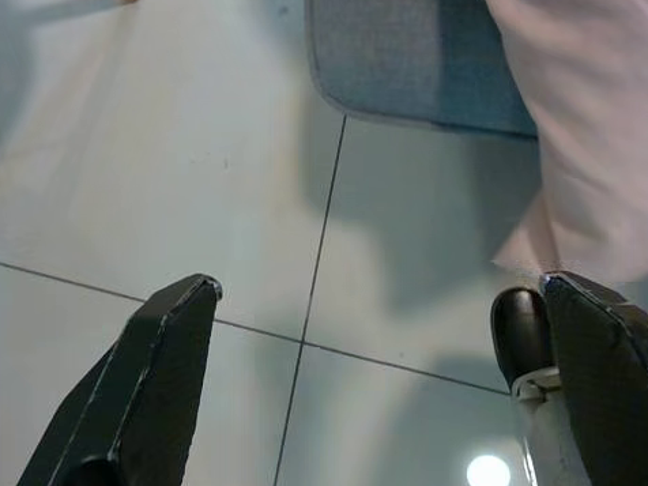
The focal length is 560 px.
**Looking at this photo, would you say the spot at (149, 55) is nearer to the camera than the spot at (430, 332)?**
no

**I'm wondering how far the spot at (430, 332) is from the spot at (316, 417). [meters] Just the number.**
0.189

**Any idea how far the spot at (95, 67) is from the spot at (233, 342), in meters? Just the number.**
0.458

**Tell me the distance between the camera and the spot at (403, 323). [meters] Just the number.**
0.704

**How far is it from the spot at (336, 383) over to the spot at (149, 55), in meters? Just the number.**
0.535

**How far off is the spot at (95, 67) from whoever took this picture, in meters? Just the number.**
0.836

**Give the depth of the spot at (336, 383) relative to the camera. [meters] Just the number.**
0.731

